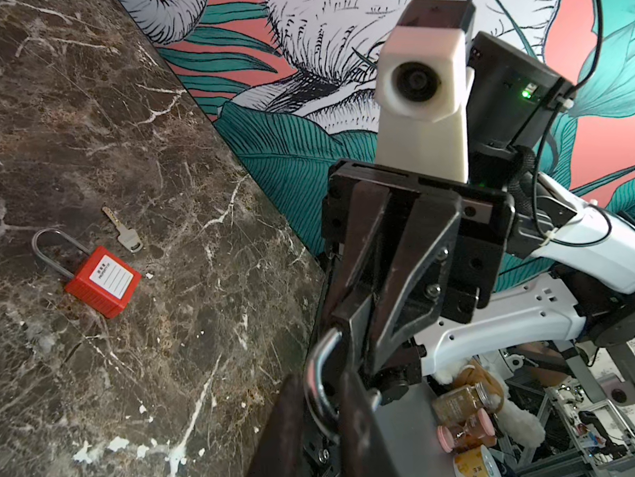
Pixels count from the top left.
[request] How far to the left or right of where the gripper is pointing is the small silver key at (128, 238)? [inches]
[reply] It comes to 7.4 inches to the left.
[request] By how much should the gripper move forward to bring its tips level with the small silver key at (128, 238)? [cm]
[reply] Roughly 24.5 centimeters ahead of the tips.
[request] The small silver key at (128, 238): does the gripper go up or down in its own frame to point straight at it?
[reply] Move the gripper down.
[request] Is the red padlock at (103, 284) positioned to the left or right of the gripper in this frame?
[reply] My answer: left.
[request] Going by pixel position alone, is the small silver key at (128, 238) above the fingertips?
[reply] Yes.
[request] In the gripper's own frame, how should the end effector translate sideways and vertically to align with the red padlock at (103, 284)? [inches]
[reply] You'd move 6.9 inches to the left and 4.5 inches down.
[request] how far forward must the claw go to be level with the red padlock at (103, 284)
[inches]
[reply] 6.8 inches ahead.
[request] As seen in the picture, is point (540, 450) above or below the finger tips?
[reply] In the picture, point (540, 450) is below the finger tips.
